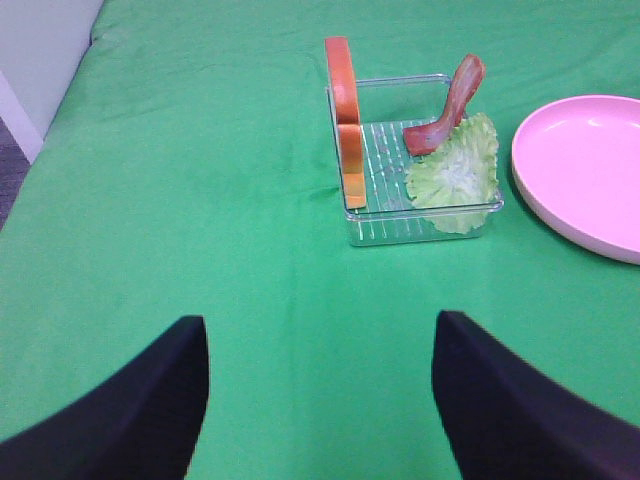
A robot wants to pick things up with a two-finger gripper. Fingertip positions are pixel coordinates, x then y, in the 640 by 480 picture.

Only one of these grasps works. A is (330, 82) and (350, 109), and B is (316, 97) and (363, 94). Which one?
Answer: B

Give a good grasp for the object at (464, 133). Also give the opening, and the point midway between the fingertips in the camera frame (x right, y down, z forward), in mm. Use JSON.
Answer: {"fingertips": [[415, 136], [501, 170]], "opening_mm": 84, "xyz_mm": [127, -59, 452]}

